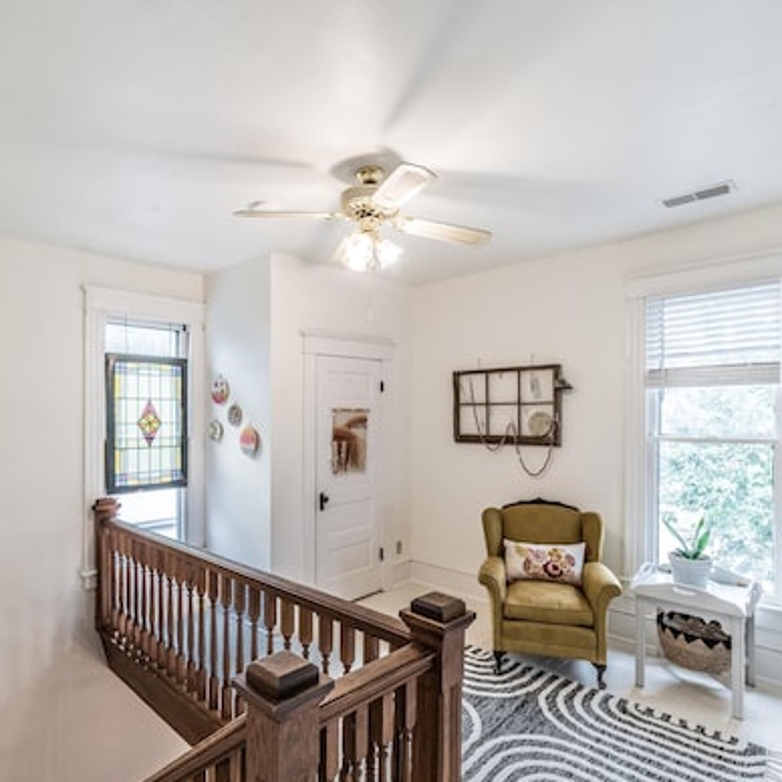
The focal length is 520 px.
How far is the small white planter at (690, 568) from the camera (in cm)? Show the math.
Endpoints: (668, 563), (711, 568)
True size ≈ 24.1 cm
Apparent size = √((711 − 668)² + (568 − 563)²) = 43 px
Depth = focal length × true size / apparent size = 520 × 24.1 / 43 = 291.4 cm
